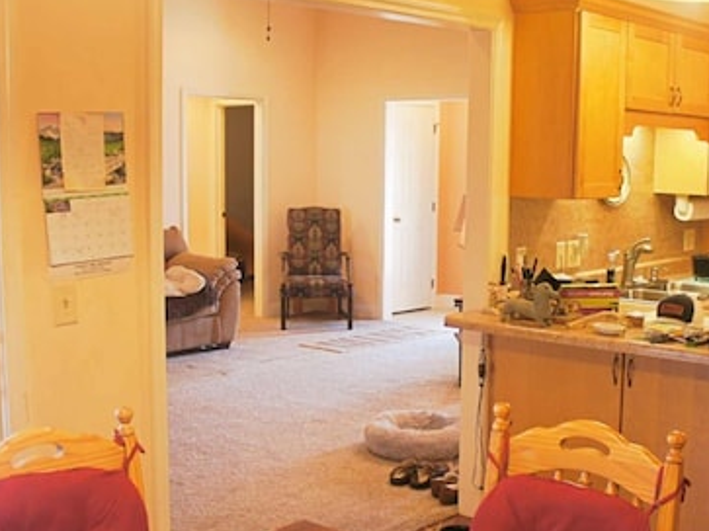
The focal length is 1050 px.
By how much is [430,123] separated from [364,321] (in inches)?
87.4

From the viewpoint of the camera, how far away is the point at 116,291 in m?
3.43

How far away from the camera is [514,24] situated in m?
4.77

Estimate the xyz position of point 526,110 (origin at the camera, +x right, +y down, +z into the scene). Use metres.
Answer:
(0.78, -0.71, 4.76)

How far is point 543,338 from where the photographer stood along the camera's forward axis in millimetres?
4154

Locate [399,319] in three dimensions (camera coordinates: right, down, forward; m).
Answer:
(0.45, 0.53, 10.37)

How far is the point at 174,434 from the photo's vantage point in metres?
6.05

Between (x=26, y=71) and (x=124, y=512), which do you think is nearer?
(x=124, y=512)

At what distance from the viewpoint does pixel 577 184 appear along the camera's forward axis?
464cm

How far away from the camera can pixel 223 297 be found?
8590 mm

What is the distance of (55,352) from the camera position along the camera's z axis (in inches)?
129

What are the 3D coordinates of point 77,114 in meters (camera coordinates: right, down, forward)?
(-0.84, -0.46, 3.28)

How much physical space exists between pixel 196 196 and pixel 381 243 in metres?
2.68

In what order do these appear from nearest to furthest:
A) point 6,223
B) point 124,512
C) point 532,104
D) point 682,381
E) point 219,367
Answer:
point 124,512
point 6,223
point 682,381
point 532,104
point 219,367

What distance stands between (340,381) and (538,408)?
325 cm

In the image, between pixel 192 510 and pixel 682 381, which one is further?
pixel 192 510

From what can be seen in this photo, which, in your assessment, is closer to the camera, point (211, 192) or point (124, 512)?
point (124, 512)

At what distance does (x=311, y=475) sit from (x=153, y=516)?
1784mm

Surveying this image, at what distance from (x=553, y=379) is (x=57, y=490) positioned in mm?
2508

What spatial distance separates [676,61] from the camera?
533 centimetres

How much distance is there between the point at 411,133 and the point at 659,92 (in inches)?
217

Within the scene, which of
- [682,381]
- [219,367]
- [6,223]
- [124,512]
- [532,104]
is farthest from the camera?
[219,367]

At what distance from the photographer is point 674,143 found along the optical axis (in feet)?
19.6
